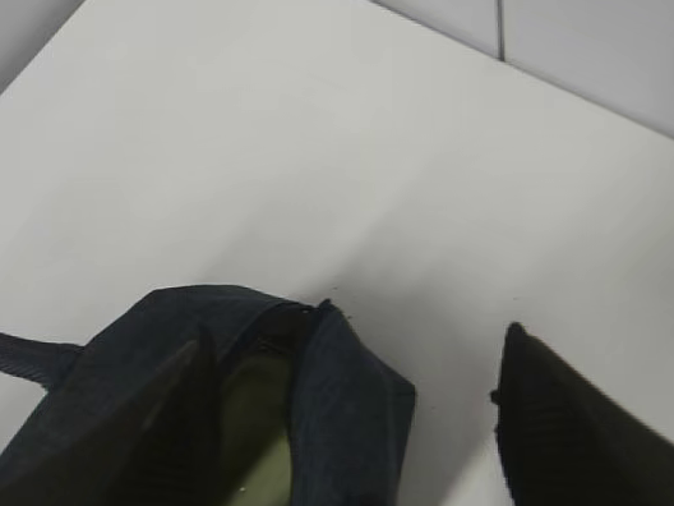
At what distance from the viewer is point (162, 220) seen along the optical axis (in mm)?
525

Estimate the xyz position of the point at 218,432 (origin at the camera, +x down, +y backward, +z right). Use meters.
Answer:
(0.034, -0.119, -0.022)

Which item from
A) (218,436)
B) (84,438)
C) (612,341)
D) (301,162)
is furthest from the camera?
(301,162)

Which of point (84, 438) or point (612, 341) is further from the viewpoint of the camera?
point (612, 341)

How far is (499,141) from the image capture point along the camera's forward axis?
17.73 inches

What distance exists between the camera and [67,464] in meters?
0.080

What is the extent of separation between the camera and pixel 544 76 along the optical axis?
0.464 meters

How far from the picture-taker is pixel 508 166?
17.35 inches

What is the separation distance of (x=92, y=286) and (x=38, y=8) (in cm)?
30.6

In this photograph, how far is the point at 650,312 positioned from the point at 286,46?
14.28 inches

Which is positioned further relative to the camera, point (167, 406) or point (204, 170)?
point (204, 170)

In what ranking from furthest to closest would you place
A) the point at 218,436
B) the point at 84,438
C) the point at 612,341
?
the point at 612,341 > the point at 218,436 > the point at 84,438

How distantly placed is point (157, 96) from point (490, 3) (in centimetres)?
30.5

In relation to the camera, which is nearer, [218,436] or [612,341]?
[218,436]

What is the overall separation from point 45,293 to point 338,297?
0.259 m

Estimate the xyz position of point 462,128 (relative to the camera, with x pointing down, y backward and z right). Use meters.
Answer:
(-0.093, -0.464, 0.094)

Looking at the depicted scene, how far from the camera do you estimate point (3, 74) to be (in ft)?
2.123

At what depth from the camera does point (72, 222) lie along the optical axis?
21.86 inches

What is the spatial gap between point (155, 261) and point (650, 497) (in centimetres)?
48.0

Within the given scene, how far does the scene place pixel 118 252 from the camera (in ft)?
1.730

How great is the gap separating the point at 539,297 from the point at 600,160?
105mm

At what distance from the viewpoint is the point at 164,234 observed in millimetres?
519

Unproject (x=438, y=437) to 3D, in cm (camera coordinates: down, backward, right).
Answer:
(11.6, -39.2, 6.4)
